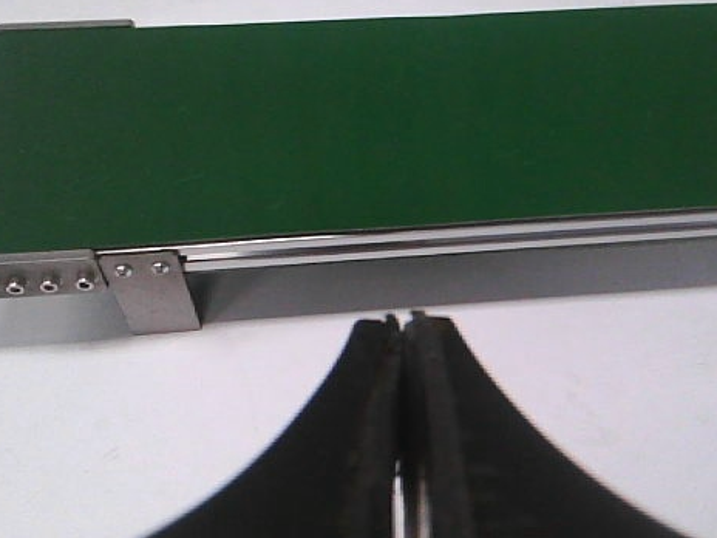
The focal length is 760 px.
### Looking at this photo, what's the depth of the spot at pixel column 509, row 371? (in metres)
0.381 m

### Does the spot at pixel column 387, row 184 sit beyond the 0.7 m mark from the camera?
No

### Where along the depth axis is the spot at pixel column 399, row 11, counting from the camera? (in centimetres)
53.4 cm

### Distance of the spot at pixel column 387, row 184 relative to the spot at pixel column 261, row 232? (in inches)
2.5 in

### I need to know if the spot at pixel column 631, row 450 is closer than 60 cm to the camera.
Yes

